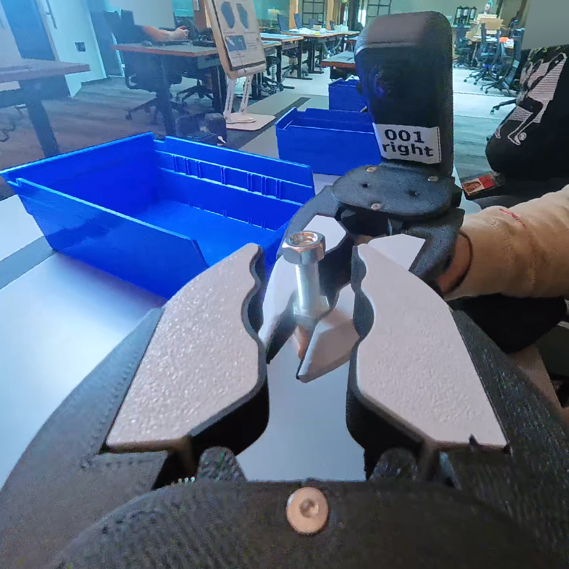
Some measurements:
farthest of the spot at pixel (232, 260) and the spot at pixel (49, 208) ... The spot at pixel (49, 208).
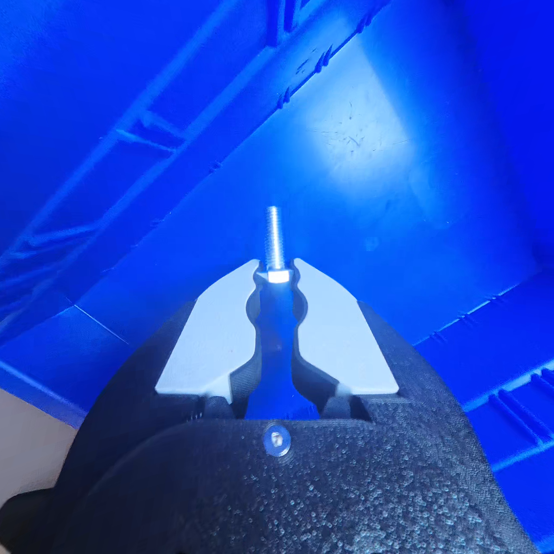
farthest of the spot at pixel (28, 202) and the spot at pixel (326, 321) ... The spot at pixel (326, 321).
